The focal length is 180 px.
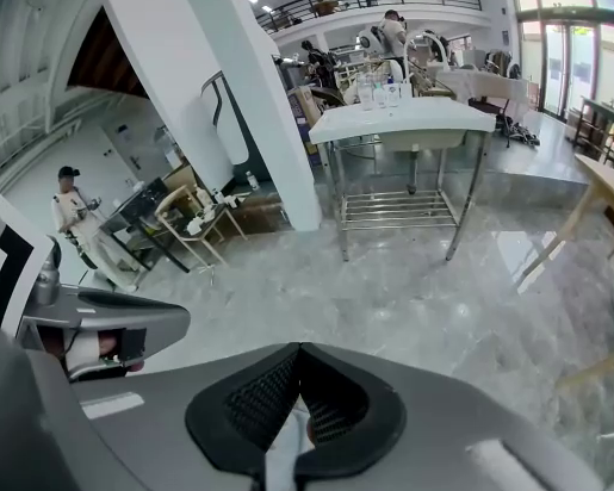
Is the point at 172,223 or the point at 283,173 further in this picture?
the point at 172,223

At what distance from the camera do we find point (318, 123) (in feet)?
2.41

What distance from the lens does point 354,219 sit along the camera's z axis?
1436mm

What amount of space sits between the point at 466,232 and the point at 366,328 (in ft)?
3.28

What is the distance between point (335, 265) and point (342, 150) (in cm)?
125.7

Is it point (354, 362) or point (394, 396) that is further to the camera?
point (354, 362)

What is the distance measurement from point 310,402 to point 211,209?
1.60 m

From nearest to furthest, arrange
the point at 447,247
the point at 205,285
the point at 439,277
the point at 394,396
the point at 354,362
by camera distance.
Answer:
the point at 394,396 → the point at 354,362 → the point at 439,277 → the point at 447,247 → the point at 205,285

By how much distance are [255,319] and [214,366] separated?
3.731 feet

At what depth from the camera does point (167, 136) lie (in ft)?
7.25

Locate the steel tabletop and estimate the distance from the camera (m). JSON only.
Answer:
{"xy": [394, 120], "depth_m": 0.542}

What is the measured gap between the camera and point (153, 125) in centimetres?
213.6

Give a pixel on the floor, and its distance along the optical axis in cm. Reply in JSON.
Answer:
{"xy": [419, 302], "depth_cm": 87.2}

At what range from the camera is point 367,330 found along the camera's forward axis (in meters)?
0.86

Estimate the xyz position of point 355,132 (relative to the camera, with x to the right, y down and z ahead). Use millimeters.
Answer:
(182, -419, 606)

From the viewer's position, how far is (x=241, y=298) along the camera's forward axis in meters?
1.24

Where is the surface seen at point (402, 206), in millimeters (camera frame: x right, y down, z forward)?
(779, -323, 1378)

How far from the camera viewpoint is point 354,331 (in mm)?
870

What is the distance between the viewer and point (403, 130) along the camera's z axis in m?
0.56
